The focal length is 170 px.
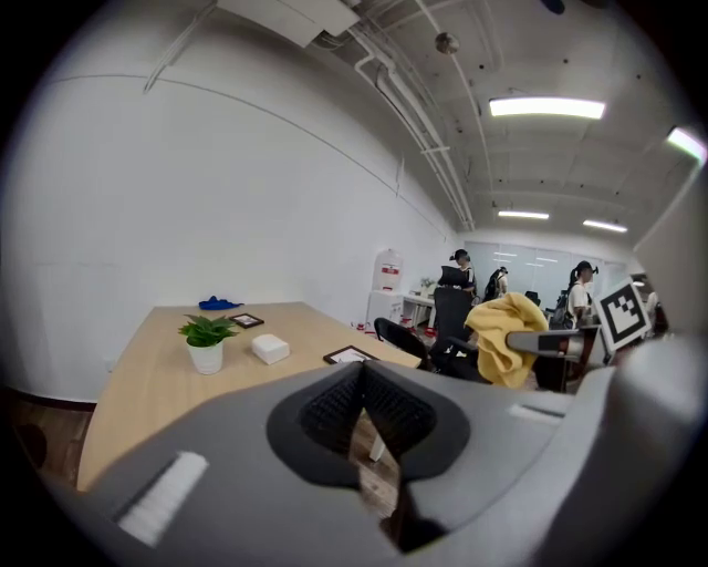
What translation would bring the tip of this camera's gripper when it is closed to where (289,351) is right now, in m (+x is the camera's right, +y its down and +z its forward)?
(-0.238, 0.188, 0.430)

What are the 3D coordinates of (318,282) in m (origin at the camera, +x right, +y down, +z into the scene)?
(-0.315, 0.000, 1.405)

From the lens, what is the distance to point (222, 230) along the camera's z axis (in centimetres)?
83.0

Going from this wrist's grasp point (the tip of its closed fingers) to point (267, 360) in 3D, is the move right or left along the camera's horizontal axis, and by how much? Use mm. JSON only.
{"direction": "left", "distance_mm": 281}

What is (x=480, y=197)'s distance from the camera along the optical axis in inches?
157.49

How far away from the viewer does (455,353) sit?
39.53 inches

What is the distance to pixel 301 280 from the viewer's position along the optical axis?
4.221 ft

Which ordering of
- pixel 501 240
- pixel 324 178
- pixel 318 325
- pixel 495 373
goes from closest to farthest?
1. pixel 495 373
2. pixel 318 325
3. pixel 324 178
4. pixel 501 240

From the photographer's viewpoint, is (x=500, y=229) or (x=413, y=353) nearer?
(x=413, y=353)

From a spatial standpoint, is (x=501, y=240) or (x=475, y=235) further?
(x=475, y=235)

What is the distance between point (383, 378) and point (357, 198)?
174.2 cm

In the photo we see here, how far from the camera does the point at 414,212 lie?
2.477 m

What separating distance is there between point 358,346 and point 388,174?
2.074m

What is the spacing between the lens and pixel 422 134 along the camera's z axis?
1507 mm

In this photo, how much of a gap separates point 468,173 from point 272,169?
4018 millimetres

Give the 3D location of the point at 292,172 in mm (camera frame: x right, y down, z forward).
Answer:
(-462, -824, 1063)

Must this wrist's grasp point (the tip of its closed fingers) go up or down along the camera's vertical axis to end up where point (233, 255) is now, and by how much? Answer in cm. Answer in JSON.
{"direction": "up", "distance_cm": 22.7}

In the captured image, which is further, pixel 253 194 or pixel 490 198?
pixel 490 198

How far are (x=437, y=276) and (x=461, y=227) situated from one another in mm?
2354

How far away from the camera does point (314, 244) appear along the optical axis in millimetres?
1321

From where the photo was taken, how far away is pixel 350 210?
153.5cm

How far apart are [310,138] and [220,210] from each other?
913 mm

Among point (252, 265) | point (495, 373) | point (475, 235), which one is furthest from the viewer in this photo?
point (475, 235)

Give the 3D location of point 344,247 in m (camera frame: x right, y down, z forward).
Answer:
(-0.097, -0.338, 1.560)

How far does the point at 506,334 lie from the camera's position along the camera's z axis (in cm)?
19.0

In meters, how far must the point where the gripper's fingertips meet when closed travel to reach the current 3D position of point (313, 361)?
0.499

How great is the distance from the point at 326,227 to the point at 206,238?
0.903m
